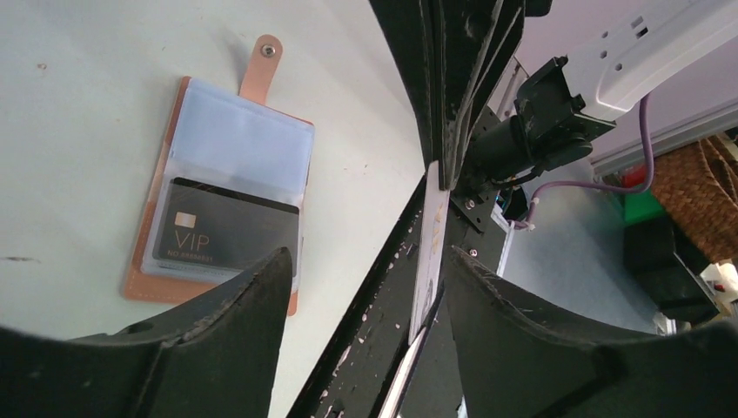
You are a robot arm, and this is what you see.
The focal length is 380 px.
[request] Would a small rightward step of the gripper, as seen by the wrist camera, shrink its side-to-side gap to the black VIP credit card at x=228, y=228?
[reply] no
[request] Which side of the image is free of the black VIP credit card at x=228, y=228, left or right?
[reply] right
[request] Cutting the print down the middle and keeping only the left piece, would you still have most of the card holder at x=228, y=144?
[reply] yes
